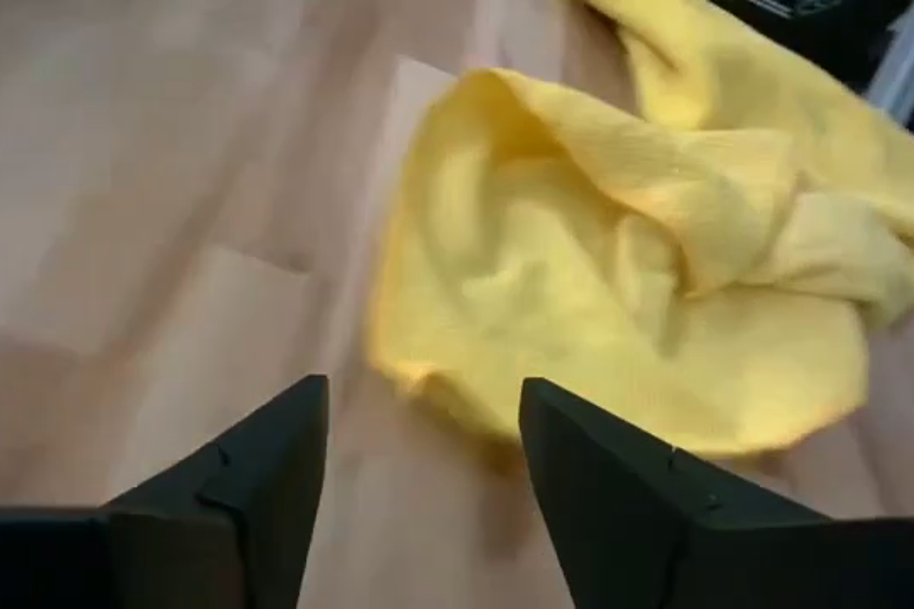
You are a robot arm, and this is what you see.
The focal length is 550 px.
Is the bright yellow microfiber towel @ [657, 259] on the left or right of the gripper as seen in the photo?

Right, as far as I can tell.

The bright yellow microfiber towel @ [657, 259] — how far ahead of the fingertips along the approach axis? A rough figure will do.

0.11 metres in the pointing direction.

